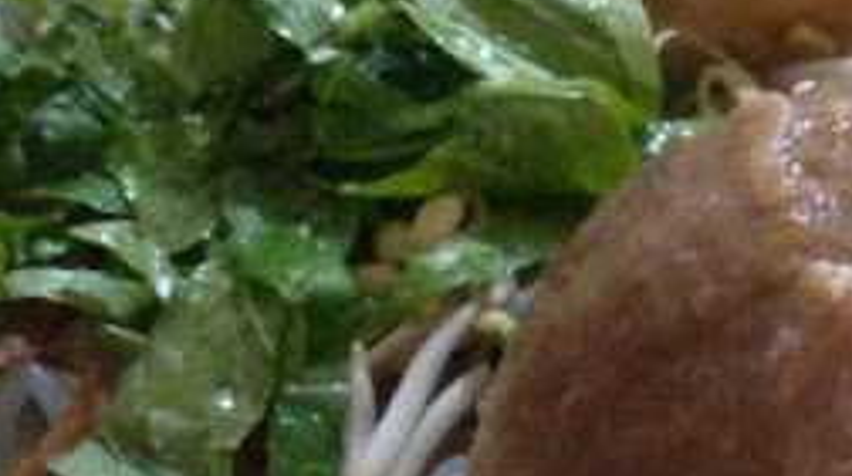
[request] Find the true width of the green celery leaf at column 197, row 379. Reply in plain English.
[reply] The green celery leaf at column 197, row 379: about 15 mm.
